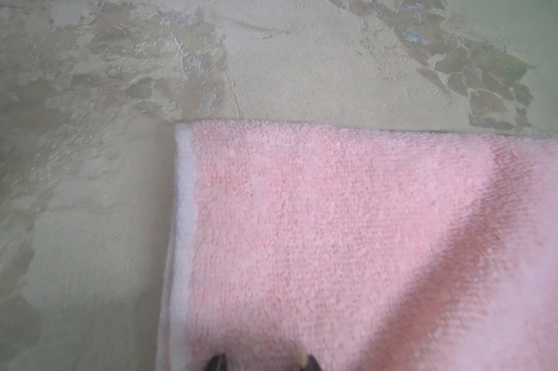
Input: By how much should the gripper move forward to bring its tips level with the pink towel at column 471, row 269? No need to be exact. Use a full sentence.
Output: In the gripper's forward direction, the gap from the tips to the pink towel at column 471, row 269 measures 2 centimetres.
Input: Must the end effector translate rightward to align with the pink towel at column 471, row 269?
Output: yes
